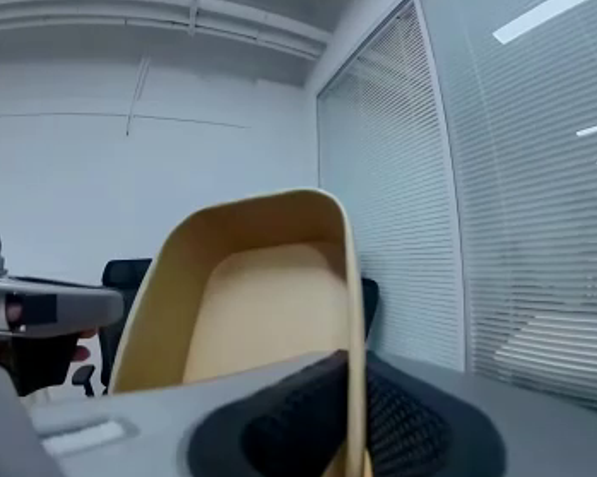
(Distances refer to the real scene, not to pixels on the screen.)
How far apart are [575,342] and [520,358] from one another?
184 millimetres

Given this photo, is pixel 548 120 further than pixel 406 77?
No

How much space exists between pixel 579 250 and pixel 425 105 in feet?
2.646

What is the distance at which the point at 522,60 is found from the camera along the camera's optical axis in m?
0.501

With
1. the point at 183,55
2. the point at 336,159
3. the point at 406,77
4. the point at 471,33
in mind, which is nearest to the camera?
the point at 471,33

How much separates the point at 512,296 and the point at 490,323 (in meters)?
0.130

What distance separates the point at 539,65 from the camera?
0.455 meters

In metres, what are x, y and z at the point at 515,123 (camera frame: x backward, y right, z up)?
(-0.565, 0.647, 0.352)

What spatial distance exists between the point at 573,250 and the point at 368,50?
147.0cm

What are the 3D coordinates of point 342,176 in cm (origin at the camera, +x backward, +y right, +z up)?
(-156.5, 27.0, 38.5)

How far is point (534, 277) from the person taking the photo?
543 mm

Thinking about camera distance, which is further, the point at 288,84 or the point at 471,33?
the point at 288,84

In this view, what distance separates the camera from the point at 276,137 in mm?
2052

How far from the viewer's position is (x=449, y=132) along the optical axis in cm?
80.9

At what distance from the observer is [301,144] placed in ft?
6.916

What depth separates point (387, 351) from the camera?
1196 millimetres

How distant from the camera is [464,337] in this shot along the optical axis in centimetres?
75.9
